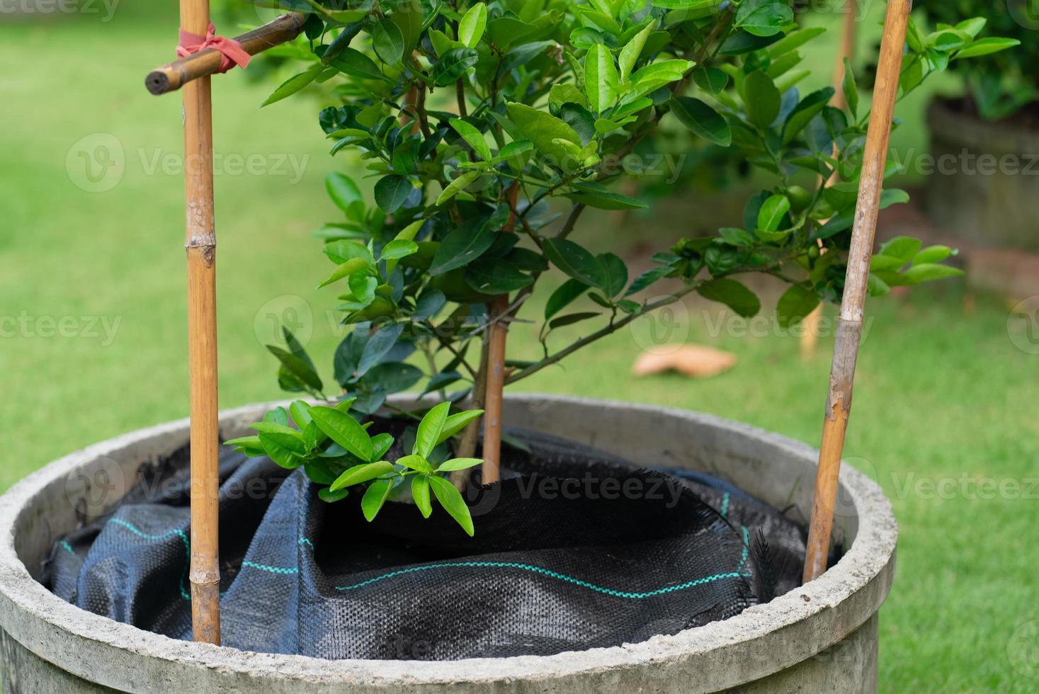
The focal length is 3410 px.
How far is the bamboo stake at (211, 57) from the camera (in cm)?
280.3
